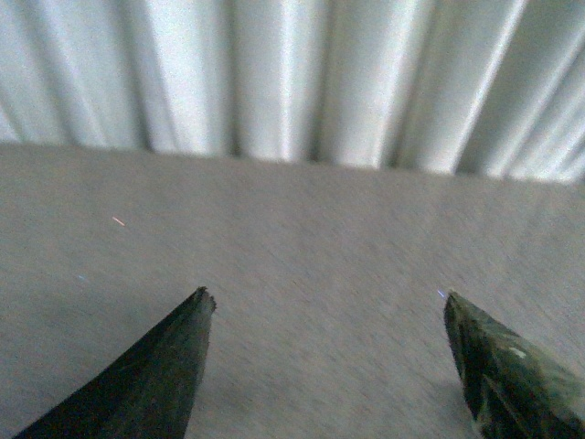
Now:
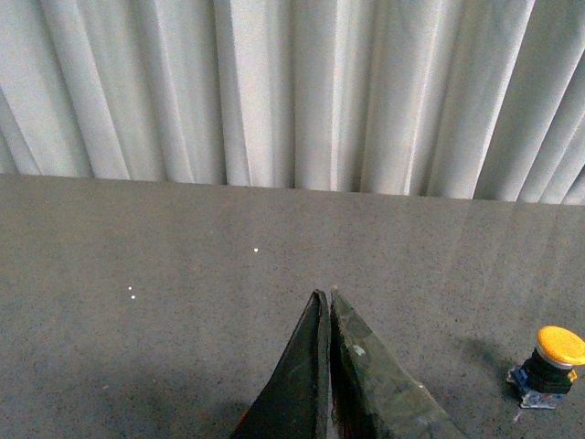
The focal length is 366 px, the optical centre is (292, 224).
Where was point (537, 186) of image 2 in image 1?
[525, 159]
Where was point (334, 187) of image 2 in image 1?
[285, 154]
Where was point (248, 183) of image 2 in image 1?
[177, 148]
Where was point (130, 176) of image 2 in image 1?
[19, 137]
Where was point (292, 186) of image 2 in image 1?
[233, 151]
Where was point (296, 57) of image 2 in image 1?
out of view
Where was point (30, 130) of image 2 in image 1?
out of view
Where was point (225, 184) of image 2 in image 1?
[150, 148]
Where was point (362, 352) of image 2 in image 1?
on the gripper
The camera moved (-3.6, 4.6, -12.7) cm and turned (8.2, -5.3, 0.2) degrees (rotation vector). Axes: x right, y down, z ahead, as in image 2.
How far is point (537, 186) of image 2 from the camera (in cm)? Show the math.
Match in image 1: (525, 159)
Lens distortion: small
Corrected for the turn = (525, 159) rotated by (-8.2, 5.3, -0.2) degrees = (571, 209)
Shift in x = 571 - 537 = 34 px
Pixels from centre = 571 - 292 = 279 px
Depth = (focal length * move right - pixels from centre * move ahead) / shift = (366 * (-3.6) - 279 * (-12.7)) / 34 = (-1317.6 - (-3543.3)) / 34 = 2225.7 / 34 = 65.5 cm
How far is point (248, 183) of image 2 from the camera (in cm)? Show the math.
Match in image 1: (177, 148)
Lens distortion: small
Corrected for the turn = (177, 148) rotated by (-8.2, 5.3, -0.2) degrees = (215, 203)
Shift in x = 215 - 248 = -33 px
Pixels from centre = 215 - 292 = -77 px
Depth = (focal length * move right - pixels from centre * move ahead) / shift = (366 * (-3.6) - (-77) * (-12.7)) / (-33) = (-1317.6 - 977.9) / (-33) = -2295.5 / (-33) = 69.6 cm
